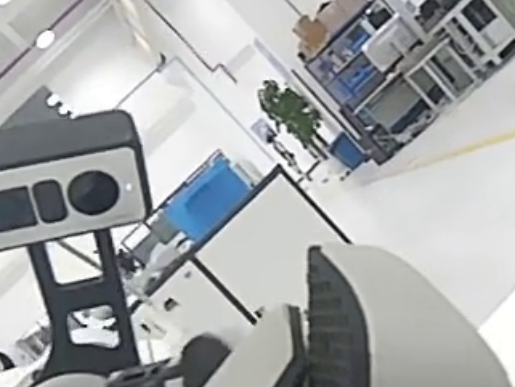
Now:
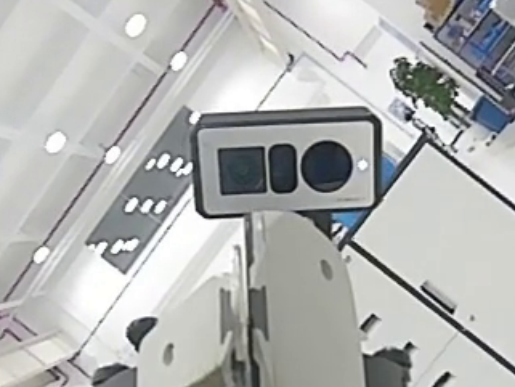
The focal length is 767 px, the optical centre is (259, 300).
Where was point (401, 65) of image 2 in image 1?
[270, 87]
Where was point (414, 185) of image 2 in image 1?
[260, 211]
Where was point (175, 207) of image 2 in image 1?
hidden
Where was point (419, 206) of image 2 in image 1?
[262, 234]
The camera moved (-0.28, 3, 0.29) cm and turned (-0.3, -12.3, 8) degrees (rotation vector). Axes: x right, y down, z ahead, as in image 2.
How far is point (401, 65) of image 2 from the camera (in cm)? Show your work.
Match in image 1: (270, 87)
Lens distortion: small
Without the rotation = (270, 87) rotated by (0.3, 12.3, -8) degrees = (406, 67)
Disparity in x = 406 - 401 = 5 px, too small to triangulate
Estimated depth ~ 625.5 cm
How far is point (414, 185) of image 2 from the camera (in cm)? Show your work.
Match in image 1: (260, 211)
Lens distortion: small
Without the rotation = (260, 211) rotated by (0.3, 12.3, -8) degrees = (414, 194)
Disparity in y = 194 - 185 = 9 px, too small to triangulate
Estimated depth ~ 216.9 cm
